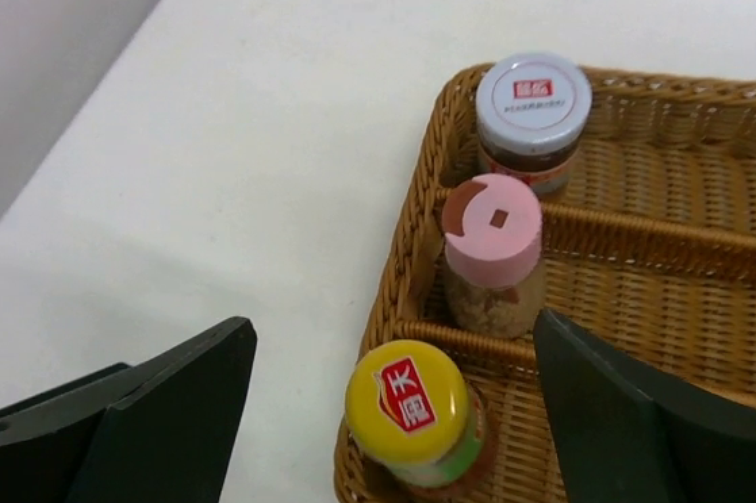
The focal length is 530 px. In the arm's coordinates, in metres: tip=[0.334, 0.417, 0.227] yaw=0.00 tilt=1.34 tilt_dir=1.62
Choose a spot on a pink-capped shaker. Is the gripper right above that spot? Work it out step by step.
Pink-capped shaker: at (491, 215)
Spot straight below the gripper: (435, 390)
Gap right in the image ≈ 0.029 m
Gap up in the image ≈ 0.081 m
Image right, in the arm's axes = (cos(yaw), sin(yaw)) = (cos(0.00), sin(0.00)) = (1.000, 0.000)
Image up, in the arm's axes = (-sin(yaw), cos(yaw)) = (0.000, 1.000)
Move = gap right * image right + gap up * image up = 0.029 * (1.000, 0.000) + 0.081 * (0.000, 1.000) = (0.029, 0.081) m
Goal = tip + move = (0.334, 0.417) + (0.029, 0.081) = (0.363, 0.498) m
Length of the move = sqrt(0.029^2 + 0.081^2) = 0.086 m
Lined up (within 0.02 m)? 0.086 >= 0.02, so no
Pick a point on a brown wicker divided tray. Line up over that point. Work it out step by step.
Brown wicker divided tray: at (693, 238)
Spot straight below the gripper: (435, 390)
Gap right in the image ≈ 0.136 m
Gap up in the image ≈ 0.087 m
Image right, in the arm's axes = (cos(yaw), sin(yaw)) = (cos(0.00), sin(0.00)) = (1.000, 0.000)
Image up, in the arm's axes = (-sin(yaw), cos(yaw)) = (0.000, 1.000)
Move = gap right * image right + gap up * image up = 0.136 * (1.000, 0.000) + 0.087 * (0.000, 1.000) = (0.136, 0.087) m
Goal = tip + move = (0.334, 0.417) + (0.136, 0.087) = (0.470, 0.504) m
Length of the move = sqrt(0.136^2 + 0.087^2) = 0.161 m
Lined up before the move (within 0.02 m)? 0.161 >= 0.02, so no
